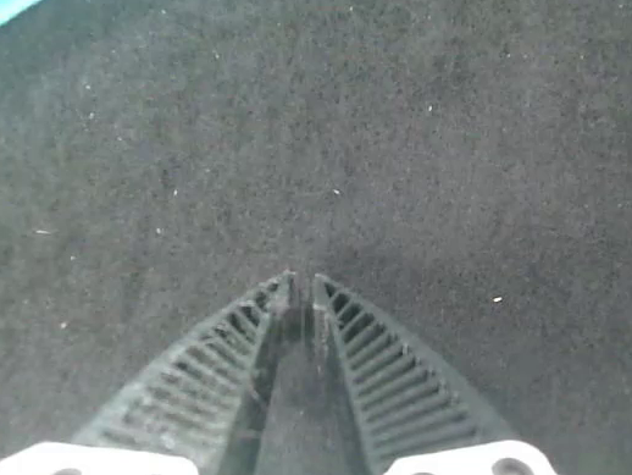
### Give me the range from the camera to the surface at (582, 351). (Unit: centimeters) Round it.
Roughly 15 cm.

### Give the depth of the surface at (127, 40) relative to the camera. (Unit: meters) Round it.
About 0.16 m.

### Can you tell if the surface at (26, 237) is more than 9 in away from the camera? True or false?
false

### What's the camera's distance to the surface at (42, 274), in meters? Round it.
It's roughly 0.16 m from the lens.

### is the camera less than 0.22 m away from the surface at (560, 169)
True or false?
true

